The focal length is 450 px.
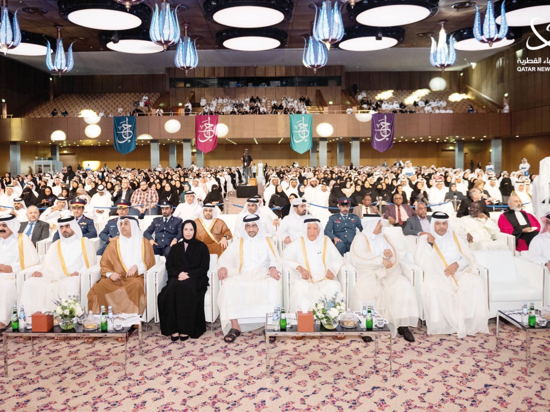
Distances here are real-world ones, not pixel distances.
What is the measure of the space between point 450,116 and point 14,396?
2281cm

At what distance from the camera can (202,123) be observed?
799 inches

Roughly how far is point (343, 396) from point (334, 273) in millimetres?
1586

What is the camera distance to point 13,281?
15.1 feet

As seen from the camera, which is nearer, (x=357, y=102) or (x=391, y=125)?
(x=391, y=125)

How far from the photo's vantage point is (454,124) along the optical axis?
73.9 ft

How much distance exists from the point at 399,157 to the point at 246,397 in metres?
27.4

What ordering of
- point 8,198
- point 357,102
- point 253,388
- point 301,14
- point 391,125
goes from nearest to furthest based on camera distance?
point 253,388, point 8,198, point 301,14, point 391,125, point 357,102

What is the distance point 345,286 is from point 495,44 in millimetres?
17316

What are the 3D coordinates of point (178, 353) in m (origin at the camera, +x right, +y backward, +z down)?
(-0.88, -4.10, 1.35)

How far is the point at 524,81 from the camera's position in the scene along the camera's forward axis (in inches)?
844

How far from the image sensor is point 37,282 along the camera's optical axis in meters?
4.56

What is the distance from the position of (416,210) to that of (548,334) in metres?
2.07

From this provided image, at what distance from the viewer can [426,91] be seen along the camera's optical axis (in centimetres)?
2890

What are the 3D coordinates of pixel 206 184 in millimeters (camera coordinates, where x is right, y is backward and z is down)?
(-2091, -13627, -653)

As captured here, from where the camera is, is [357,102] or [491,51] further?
[357,102]

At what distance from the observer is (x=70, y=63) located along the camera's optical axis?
46.5 feet

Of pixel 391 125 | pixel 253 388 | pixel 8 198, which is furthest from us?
pixel 391 125

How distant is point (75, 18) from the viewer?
13.9 meters

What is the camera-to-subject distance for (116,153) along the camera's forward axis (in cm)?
2889

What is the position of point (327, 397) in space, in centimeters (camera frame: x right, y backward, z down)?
(38, -327, 140)

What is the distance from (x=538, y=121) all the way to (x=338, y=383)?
21.0 metres
